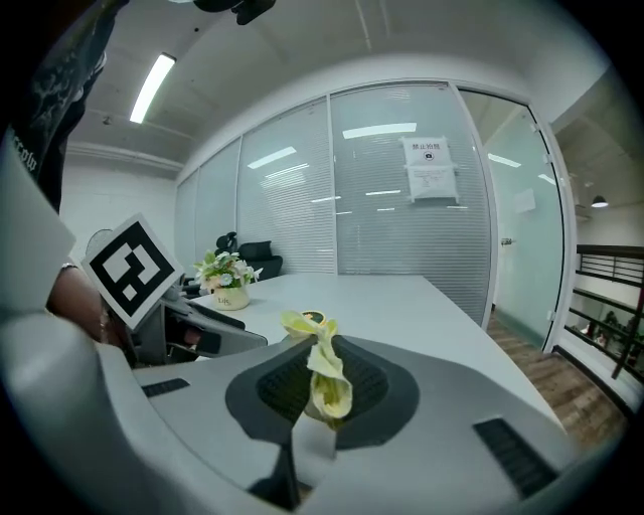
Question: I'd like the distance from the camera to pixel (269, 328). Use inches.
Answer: ~14.3 in

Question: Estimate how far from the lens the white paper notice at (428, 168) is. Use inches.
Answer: ~32.5 in

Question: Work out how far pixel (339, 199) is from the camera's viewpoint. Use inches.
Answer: ~43.0 in

